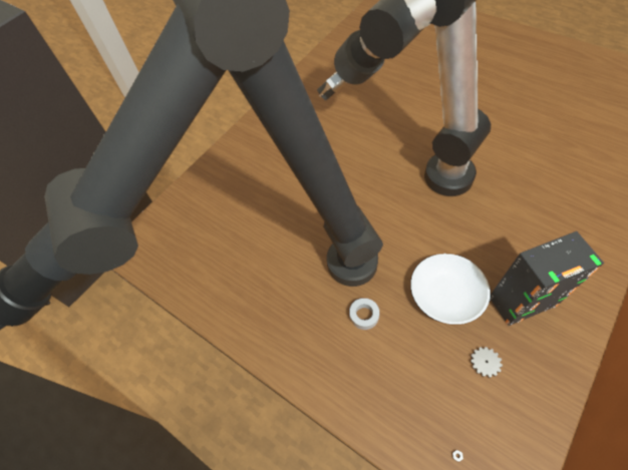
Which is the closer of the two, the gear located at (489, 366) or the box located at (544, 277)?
Closer: the box

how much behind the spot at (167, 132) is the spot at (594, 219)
It's 489 mm deeper.

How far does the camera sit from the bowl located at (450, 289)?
The bowl located at (450, 289) sits about 803 mm away.

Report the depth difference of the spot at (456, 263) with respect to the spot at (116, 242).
The spot at (456, 263) is 382 mm farther back.

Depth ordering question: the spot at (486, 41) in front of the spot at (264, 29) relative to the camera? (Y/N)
N

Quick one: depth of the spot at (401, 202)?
Around 918 mm.

